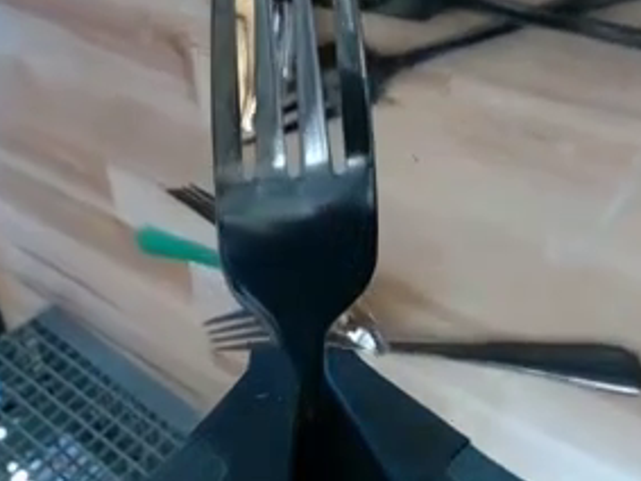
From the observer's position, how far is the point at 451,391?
1.042 feet

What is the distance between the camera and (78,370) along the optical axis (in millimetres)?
499

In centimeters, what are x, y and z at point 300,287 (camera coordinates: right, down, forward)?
(-0.3, 0.6, 9.7)

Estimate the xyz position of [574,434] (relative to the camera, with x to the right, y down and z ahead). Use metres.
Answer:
(0.095, 0.074, 0.288)

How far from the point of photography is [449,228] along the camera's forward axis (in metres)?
0.27

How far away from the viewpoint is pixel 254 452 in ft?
0.23

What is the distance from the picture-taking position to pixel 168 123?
331mm

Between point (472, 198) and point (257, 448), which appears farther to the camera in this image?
point (472, 198)

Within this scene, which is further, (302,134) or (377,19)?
(377,19)

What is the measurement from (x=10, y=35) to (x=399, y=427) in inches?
14.29

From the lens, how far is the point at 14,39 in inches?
14.59

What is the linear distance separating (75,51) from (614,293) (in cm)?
25.7

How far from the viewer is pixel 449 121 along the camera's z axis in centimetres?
24.2

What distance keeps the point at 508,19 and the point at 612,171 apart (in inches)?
2.07

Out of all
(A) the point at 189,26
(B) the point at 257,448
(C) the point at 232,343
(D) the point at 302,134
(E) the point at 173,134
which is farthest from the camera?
(C) the point at 232,343

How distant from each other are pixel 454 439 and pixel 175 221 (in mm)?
313

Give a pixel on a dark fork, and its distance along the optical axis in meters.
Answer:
(297, 250), 0.096 meters

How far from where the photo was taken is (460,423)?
325mm
